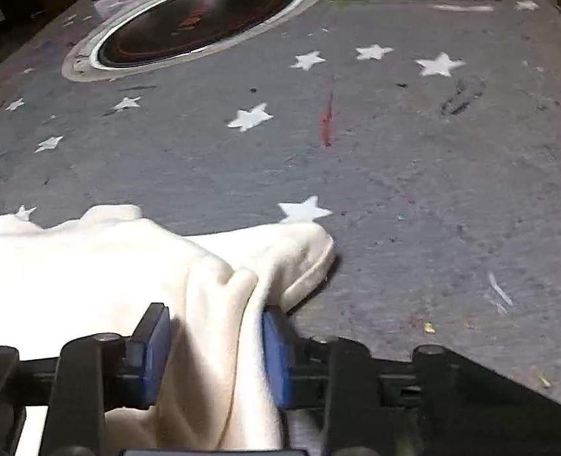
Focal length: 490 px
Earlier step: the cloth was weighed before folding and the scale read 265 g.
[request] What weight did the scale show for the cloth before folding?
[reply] 265 g
[request] I want the one farther from the camera, the point at (393, 455) or the spot @ (200, 19).
[reply] the spot @ (200, 19)
[request] Find the real distance, not the image one, between the spot @ (200, 19) and the cream fleece garment @ (56, 290).
[reply] 15.8 in
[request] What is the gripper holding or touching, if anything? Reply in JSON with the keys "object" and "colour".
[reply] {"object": "soft fabric", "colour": "cream"}
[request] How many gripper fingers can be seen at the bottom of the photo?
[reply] Two fingers
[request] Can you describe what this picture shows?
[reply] A gripper with two fingers is at a piece of cream fabric lying on a worn grey surface decorated with white stars, with a dark round shape at the top.
